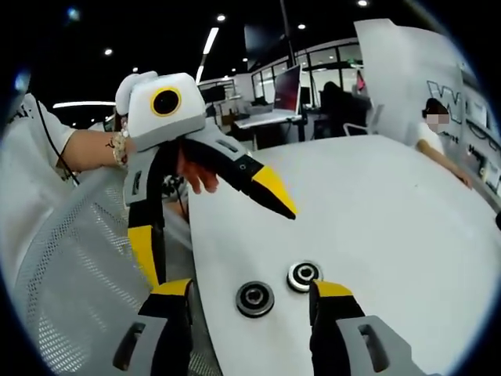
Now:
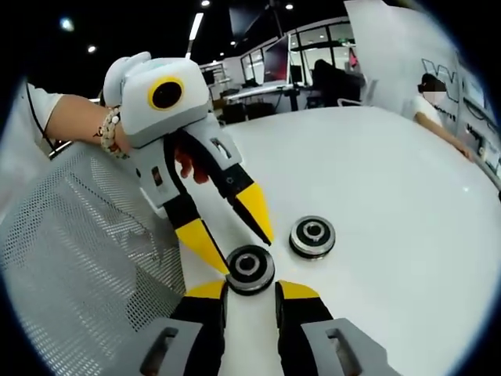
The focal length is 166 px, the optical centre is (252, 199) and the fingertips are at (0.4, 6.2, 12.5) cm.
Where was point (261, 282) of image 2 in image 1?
[263, 309]
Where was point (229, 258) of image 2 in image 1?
[240, 290]
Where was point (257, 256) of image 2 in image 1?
[262, 291]
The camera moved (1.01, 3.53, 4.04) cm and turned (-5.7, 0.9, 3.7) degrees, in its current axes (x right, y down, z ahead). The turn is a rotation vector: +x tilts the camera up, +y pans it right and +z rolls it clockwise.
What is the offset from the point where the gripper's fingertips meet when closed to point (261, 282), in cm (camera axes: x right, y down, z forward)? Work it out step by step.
Match in image 1: (263, 309)
Lens distortion: too large to triangulate
Estimated depth ≈ 11.5 cm
Right of the camera ≈ 0.7 cm
Down from the camera ≈ 6.3 cm
Offset = (right, down, depth) - fingertips = (0.7, 6.3, 11.5) - (0.4, 6.2, 12.5) = (0.3, 0.1, -1.0) cm
Between the fingers? yes
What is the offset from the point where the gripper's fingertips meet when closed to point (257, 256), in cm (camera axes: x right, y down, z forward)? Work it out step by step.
Match in image 1: (262, 291)
Lens distortion: too large to triangulate
Estimated depth ≈ 13.2 cm
Right of the camera ≈ 0.5 cm
Down from the camera ≈ 4.7 cm
Offset = (right, down, depth) - fingertips = (0.5, 4.7, 13.2) - (0.4, 6.2, 12.5) = (0.1, -1.5, 0.7) cm
Between the fingers? maybe
